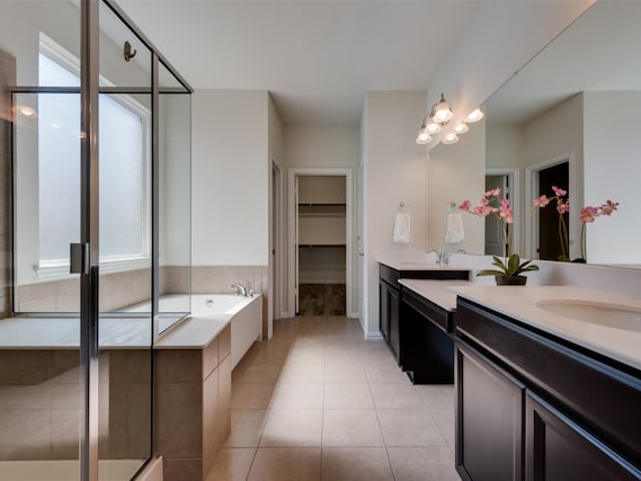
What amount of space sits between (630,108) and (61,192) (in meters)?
2.32

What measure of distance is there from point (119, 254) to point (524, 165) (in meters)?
2.41

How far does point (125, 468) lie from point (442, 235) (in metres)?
2.74

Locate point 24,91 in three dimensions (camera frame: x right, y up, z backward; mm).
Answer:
(-1423, 716, -1465)

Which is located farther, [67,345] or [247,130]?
[247,130]

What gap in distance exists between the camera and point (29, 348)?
1305 mm

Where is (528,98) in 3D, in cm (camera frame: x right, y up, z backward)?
(118, 81, -164)

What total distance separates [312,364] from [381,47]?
2844 mm

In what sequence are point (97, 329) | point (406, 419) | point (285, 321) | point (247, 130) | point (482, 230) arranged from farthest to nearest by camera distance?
point (285, 321) → point (247, 130) → point (482, 230) → point (406, 419) → point (97, 329)

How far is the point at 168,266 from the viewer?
1.99 meters

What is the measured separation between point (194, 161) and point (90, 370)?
2593 millimetres

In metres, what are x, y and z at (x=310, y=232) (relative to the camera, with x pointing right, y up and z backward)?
(-0.17, 0.14, -5.26)

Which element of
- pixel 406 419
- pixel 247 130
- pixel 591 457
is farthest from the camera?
pixel 247 130

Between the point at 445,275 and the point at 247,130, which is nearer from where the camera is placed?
the point at 445,275

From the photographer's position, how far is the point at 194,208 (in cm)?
327

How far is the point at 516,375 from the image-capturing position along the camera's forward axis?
34.4 inches

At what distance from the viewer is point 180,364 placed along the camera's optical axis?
1322mm

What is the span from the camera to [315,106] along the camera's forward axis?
3.64 meters

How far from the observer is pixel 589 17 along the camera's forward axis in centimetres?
121

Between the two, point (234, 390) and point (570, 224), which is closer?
point (570, 224)

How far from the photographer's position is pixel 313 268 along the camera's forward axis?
5.43 metres

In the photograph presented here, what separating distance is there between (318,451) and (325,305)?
3.15m

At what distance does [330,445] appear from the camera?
1598 millimetres
